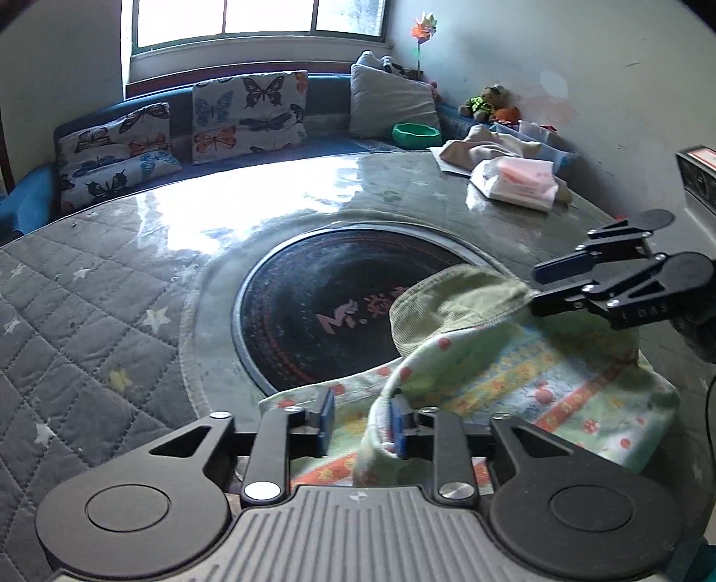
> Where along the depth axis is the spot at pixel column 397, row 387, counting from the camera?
About 17.0 cm.
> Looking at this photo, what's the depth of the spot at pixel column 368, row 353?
About 23.4 cm.
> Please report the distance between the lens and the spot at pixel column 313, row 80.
About 153.6 cm.
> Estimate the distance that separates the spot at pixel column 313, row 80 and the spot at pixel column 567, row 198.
About 164.3 cm.
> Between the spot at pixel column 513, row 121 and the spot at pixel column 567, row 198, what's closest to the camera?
The spot at pixel column 567, row 198.
